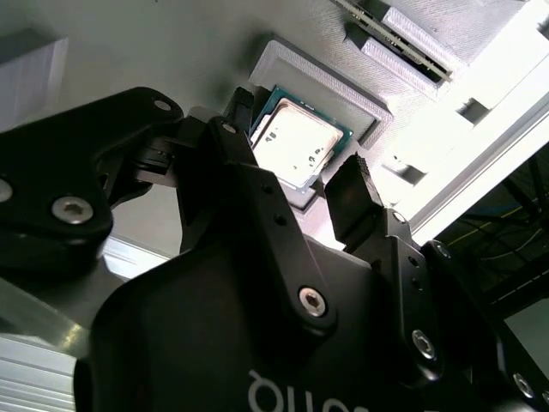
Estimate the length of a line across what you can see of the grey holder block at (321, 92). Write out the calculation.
Physical span ~ 5.7 cm
Edge pixels: (260, 57), (385, 128)
Span in pixels = sqrt((385 - 260)**2 + (128 - 57)**2) = 144 px
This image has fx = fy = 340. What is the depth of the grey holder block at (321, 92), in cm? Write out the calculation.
Distance = focal length * physical span / span in pixels = 340 * 5.7 / 144 = 13.5 cm
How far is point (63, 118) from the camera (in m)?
0.082
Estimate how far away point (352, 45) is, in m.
0.131
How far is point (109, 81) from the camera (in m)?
0.140
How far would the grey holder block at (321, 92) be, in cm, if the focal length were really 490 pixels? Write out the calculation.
Distance = focal length * physical span / span in pixels = 490 * 5.7 / 144 = 19.4 cm
